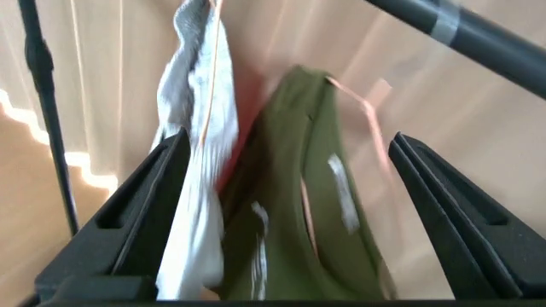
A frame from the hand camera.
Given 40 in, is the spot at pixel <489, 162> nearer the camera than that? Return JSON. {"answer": true}
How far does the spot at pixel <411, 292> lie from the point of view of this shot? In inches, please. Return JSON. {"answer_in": 29.3}
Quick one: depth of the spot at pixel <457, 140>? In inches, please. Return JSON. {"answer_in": 18.5}
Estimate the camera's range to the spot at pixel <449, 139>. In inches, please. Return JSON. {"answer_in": 18.7}
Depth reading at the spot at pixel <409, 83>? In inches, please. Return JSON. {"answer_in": 17.9}
